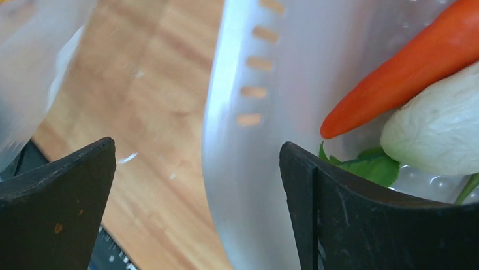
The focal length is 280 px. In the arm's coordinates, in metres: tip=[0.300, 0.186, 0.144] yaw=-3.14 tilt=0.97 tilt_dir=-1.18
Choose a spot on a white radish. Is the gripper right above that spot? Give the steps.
White radish: pixel (449, 119)
Going straight down, the gripper lands at: (268, 129)
Gap right in the image ≈ 0.113 m
Gap up in the image ≈ 0.014 m
Image right, in the arm's axes = (cos(yaw), sin(yaw)) = (cos(-3.14), sin(-3.14)) = (-1.000, -0.002)
Image up, in the arm's axes = (-sin(yaw), cos(yaw)) = (0.002, -1.000)
Move = gap right × image right + gap up × image up = 0.113 × (-1.000, -0.002) + 0.014 × (0.002, -1.000) = (-0.113, -0.014) m
Target = tip + move = (0.300, 0.186) + (-0.113, -0.014) = (0.187, 0.172) m
Distance to move = √((-0.113)² + (-0.014)²) = 0.114 m
Lined up (within 0.02 m)? 0.114 ≥ 0.02, so no
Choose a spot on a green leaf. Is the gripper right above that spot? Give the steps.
Green leaf: pixel (368, 165)
Going straight down, the gripper lands at: (268, 129)
Gap right in the image ≈ 0.080 m
Gap up in the image ≈ -0.017 m
Image right, in the arm's axes = (cos(yaw), sin(yaw)) = (cos(-3.14), sin(-3.14)) = (-1.000, -0.002)
Image up, in the arm's axes = (-sin(yaw), cos(yaw)) = (0.002, -1.000)
Move = gap right × image right + gap up × image up = 0.080 × (-1.000, -0.002) + (-0.017) × (0.002, -1.000) = (-0.080, 0.017) m
Target = tip + move = (0.300, 0.186) + (-0.080, 0.017) = (0.220, 0.203) m
Distance to move = √((-0.080)² + 0.017²) = 0.082 m
Lined up (within 0.02 m)? 0.082 ≥ 0.02, so no
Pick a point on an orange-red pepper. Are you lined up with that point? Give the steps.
Orange-red pepper: pixel (417, 67)
Going straight down, the gripper lands at: (268, 129)
Gap right in the image ≈ 0.103 m
Gap up in the image ≈ 0.041 m
Image right, in the arm's axes = (cos(yaw), sin(yaw)) = (cos(-3.14), sin(-3.14)) = (-1.000, -0.002)
Image up, in the arm's axes = (-sin(yaw), cos(yaw)) = (0.002, -1.000)
Move = gap right × image right + gap up × image up = 0.103 × (-1.000, -0.002) + 0.041 × (0.002, -1.000) = (-0.103, -0.041) m
Target = tip + move = (0.300, 0.186) + (-0.103, -0.041) = (0.197, 0.145) m
Distance to move = √((-0.103)² + (-0.041)²) = 0.111 m
Lined up (within 0.02 m)? 0.111 ≥ 0.02, so no
